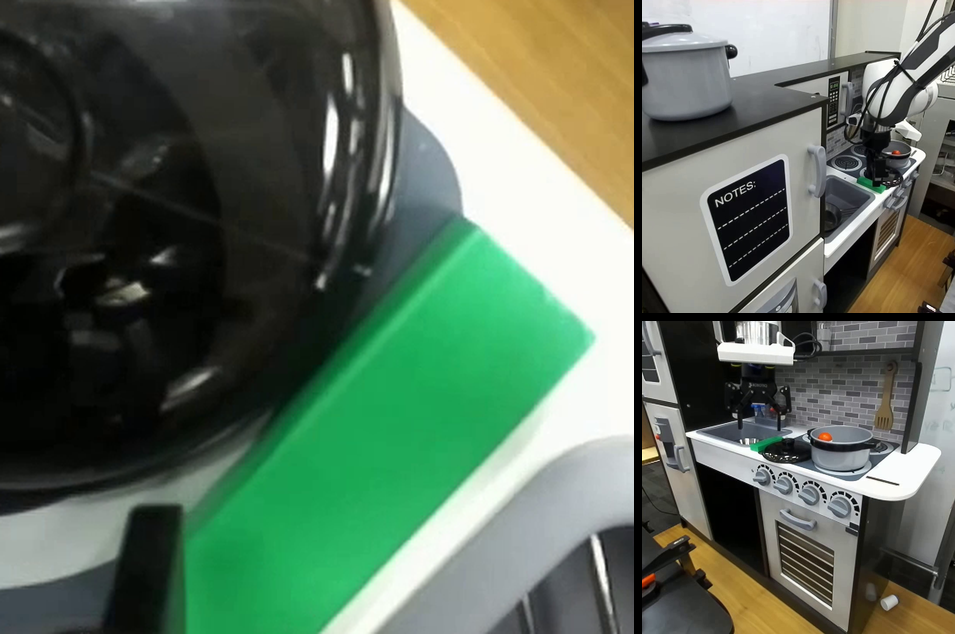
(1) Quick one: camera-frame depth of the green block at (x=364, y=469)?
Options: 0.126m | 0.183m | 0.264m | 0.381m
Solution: 0.183m
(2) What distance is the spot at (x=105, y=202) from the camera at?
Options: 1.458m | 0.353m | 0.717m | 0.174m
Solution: 0.174m
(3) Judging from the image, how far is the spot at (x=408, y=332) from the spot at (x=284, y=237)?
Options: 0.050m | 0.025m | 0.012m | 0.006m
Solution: 0.025m
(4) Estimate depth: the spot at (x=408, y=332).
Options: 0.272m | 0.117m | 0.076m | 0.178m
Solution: 0.178m
